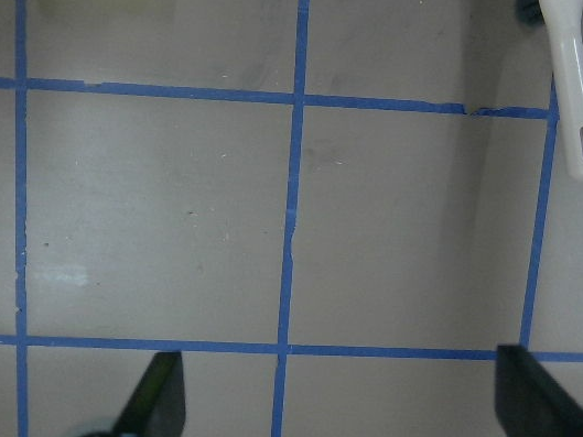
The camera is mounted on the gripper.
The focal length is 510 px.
the handle near <578, 123> distance to camera (cm): 39.1
the handle near <578, 123> offset above or below gripper aim (wrist camera) (cm; positive means down): -7.3
the handle near <578, 123> horizontal offset from tool tip (cm; count right as positive): +20.1
